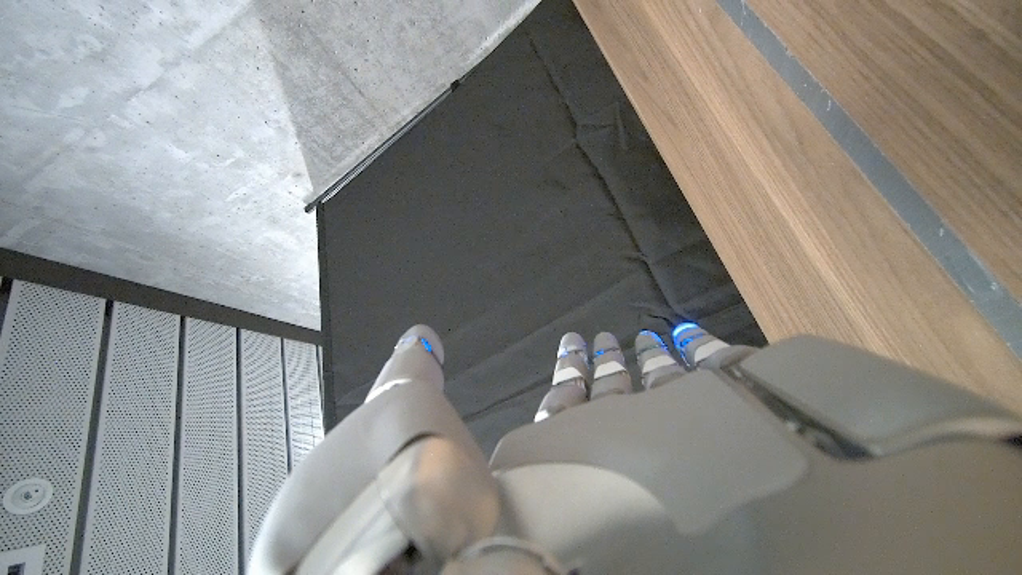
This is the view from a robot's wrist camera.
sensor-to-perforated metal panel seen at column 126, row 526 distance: 98.5 cm
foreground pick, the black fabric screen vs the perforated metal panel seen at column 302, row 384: The black fabric screen
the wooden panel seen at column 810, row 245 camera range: 27.8 cm
